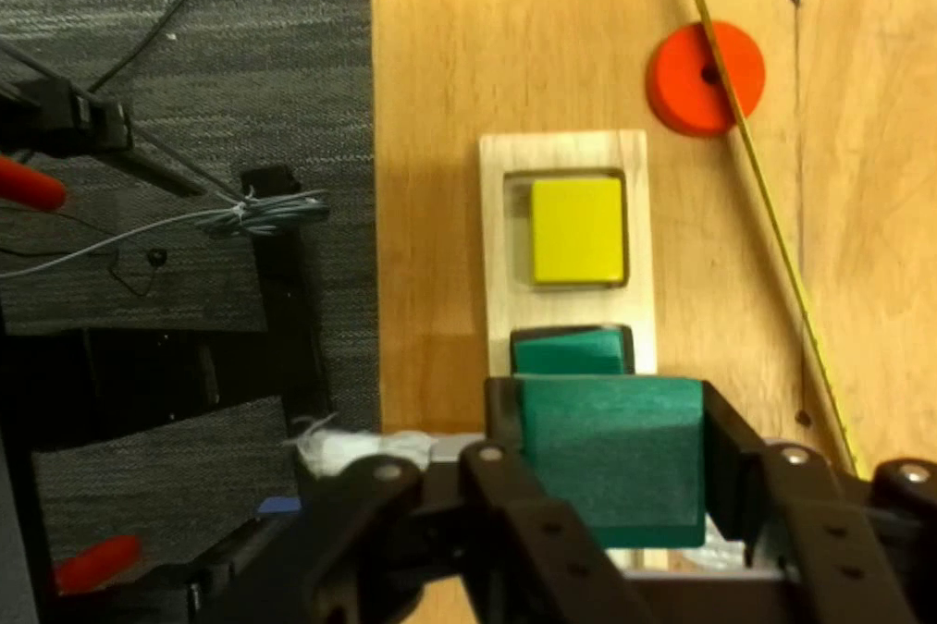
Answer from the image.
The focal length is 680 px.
Query: Rotating the image by a half turn, which half holds the green square block located at 612,426, right or left?
Result: left
Query: Reading the picture downward from its upper edge, which comes last, the yellow block located at 575,201 or the green square block located at 612,426?
Result: the green square block
